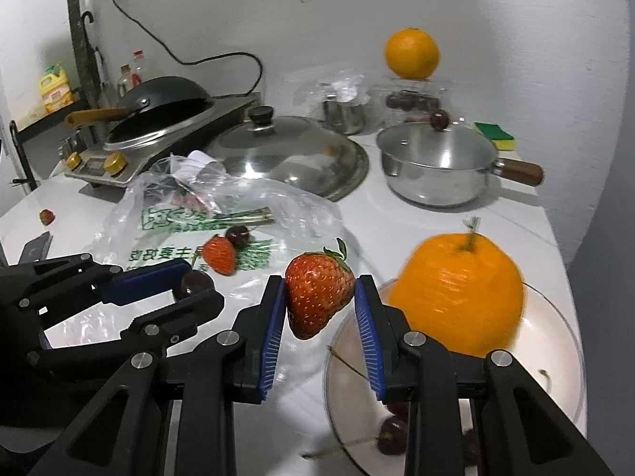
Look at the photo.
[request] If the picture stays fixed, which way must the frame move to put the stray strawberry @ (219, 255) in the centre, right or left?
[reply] left
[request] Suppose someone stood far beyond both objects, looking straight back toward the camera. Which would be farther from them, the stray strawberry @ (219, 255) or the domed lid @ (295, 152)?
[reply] the stray strawberry
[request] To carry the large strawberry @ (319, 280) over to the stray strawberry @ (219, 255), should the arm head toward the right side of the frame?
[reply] no
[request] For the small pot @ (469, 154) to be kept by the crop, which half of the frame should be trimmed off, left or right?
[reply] left
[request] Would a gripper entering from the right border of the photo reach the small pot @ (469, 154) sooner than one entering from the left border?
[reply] yes
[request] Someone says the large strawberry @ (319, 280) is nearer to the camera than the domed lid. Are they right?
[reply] yes
